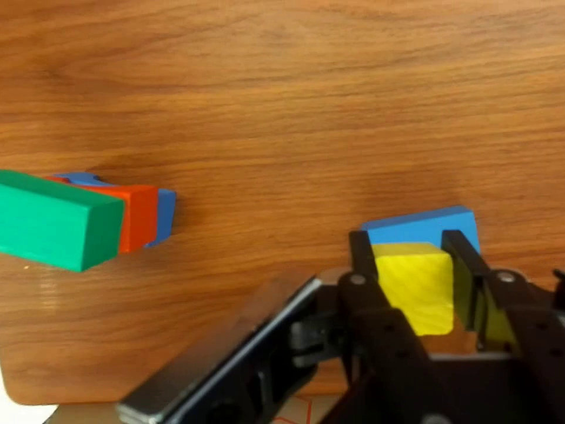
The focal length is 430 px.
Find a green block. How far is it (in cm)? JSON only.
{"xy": [33, 218], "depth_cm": 17.5}
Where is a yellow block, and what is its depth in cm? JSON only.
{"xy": [415, 265], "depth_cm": 15.7}
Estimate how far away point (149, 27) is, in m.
0.249
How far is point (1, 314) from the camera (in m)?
0.286
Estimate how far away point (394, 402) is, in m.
0.074
